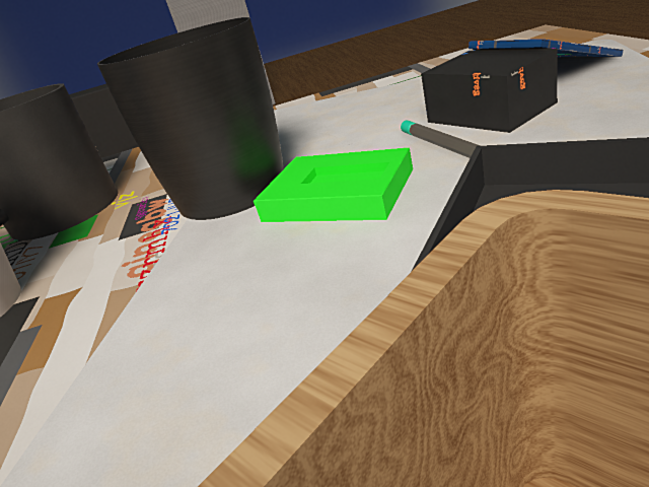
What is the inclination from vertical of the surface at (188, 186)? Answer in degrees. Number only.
8
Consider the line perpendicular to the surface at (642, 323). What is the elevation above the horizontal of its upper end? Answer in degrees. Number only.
0
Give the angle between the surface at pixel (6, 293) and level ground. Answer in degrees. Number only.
82
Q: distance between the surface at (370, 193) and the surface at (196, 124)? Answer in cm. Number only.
10
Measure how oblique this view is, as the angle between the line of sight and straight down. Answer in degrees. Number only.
60
